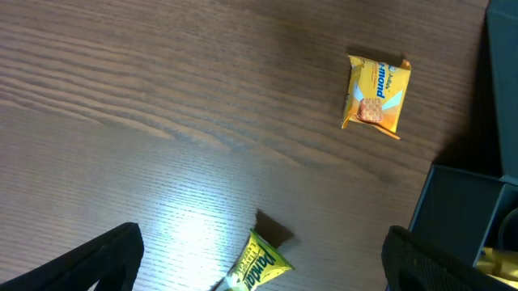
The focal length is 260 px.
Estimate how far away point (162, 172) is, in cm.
27.5
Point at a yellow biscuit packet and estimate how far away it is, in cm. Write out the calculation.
Location: (378, 82)
Edges: (373, 125), (380, 62)
Span in the image = sqrt((380 - 373)^2 + (125 - 62)^2) = 63 px
Real span: about 5.8 cm
Distance = focal length * real span / span in the image = 260 * 5.8 / 63 = 23.9 cm
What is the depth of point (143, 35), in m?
0.26
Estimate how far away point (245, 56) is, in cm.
26.5
